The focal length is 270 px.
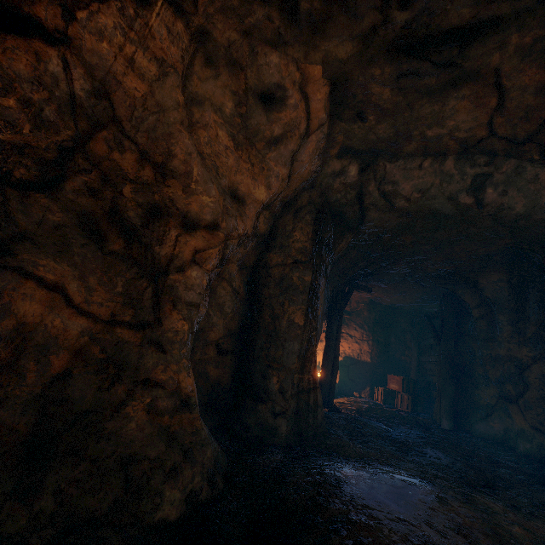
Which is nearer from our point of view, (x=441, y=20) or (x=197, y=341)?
(x=441, y=20)

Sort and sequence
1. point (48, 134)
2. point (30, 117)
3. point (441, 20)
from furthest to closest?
point (441, 20), point (48, 134), point (30, 117)

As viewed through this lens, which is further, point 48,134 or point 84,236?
point 84,236

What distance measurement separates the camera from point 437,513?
271 cm

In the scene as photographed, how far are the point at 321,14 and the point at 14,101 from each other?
2957mm

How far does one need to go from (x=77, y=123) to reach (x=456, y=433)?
11420 millimetres

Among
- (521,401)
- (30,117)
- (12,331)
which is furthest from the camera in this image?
(521,401)

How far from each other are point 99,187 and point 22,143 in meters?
0.67

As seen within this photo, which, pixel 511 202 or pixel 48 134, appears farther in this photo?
pixel 511 202

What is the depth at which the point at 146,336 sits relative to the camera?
272 centimetres

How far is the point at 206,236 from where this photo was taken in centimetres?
321

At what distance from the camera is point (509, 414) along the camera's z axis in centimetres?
756

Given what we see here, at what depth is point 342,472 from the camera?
3186 mm

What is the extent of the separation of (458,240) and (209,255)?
5.97 meters

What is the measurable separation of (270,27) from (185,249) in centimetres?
263

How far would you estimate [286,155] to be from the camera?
13.8ft

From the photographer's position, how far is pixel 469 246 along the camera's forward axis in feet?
21.2

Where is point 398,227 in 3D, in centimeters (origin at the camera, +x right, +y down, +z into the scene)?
(285, -101, 618)

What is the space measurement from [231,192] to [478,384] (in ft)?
32.8

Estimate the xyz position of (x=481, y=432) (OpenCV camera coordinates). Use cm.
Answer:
(634, 484, 827)

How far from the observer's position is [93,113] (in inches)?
99.7

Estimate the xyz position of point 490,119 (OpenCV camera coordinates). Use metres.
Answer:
(3.30, -2.31, 4.11)

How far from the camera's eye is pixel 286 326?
4766 millimetres
